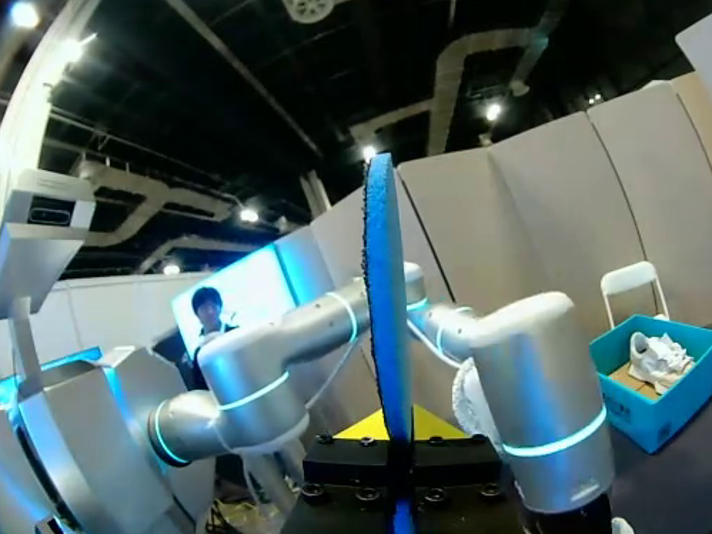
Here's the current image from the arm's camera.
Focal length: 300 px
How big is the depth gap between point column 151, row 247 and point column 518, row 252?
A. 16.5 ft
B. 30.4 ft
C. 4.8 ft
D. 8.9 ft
D
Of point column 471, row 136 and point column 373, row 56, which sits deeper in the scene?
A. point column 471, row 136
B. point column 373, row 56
A
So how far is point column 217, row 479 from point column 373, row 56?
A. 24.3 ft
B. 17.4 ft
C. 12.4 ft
B
